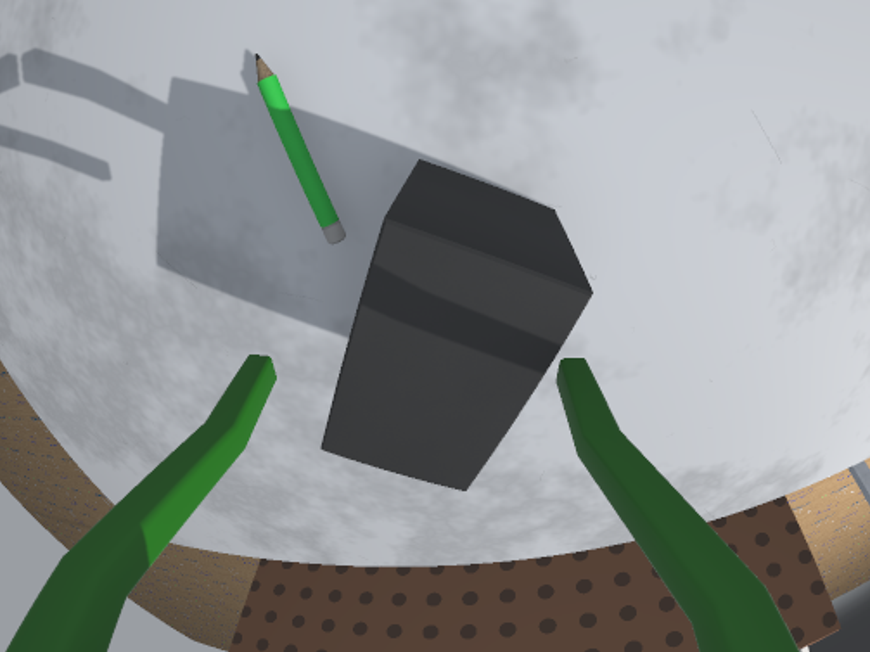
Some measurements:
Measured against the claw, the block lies right.
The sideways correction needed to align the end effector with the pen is 0.05 m to the left.
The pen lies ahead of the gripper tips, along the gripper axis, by 0.07 m.
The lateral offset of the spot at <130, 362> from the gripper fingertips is 0.21 m to the left.
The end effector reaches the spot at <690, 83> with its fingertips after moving 0.11 m to the right, 0.08 m up and 0.07 m forward.
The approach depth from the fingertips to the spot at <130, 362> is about 0.09 m.
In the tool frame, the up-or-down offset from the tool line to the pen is 0.05 m up.
